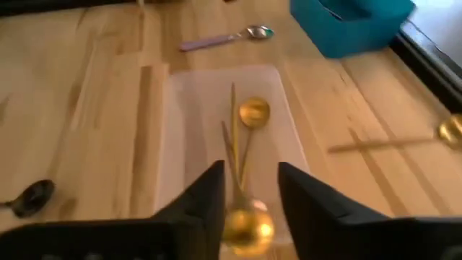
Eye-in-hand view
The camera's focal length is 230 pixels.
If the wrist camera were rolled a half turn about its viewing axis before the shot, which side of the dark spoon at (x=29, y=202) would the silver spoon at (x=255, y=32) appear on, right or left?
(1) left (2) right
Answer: (1) left
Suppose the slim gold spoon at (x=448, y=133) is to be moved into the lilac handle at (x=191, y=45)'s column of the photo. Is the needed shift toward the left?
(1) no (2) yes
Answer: (2) yes
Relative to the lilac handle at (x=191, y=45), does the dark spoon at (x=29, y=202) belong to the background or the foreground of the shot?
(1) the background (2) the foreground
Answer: (2) the foreground
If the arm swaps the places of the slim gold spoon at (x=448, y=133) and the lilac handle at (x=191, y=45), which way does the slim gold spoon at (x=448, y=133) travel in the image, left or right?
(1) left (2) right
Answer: (1) left
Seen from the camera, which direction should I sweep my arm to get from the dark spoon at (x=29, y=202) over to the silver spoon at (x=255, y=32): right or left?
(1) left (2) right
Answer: (2) right
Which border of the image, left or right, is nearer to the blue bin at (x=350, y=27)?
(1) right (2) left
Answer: (1) right
